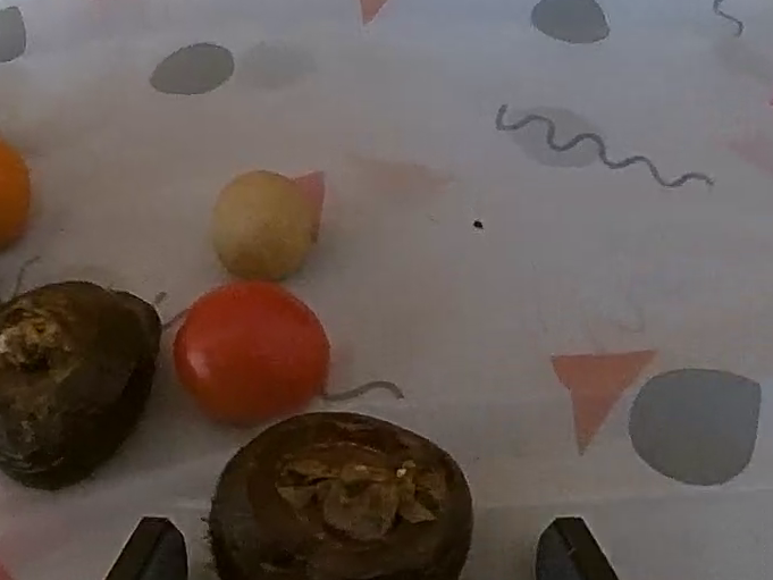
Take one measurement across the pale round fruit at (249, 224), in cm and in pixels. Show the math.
Actual size ≈ 2.6 cm
Edges: (212, 220), (318, 232)
Size in the image = √((318 − 212)² + (232 − 220)²) = 107 px
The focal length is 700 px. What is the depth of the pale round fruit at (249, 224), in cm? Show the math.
Distance = focal length × actual size / size in the image = 700 × 2.6 / 107 = 17.0 cm
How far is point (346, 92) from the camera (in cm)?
21.6
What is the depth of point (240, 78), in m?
0.23
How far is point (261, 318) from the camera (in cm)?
13.7
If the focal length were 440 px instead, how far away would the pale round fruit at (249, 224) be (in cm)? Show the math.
Distance = focal length × actual size / size in the image = 440 × 2.6 / 107 = 10.7 cm
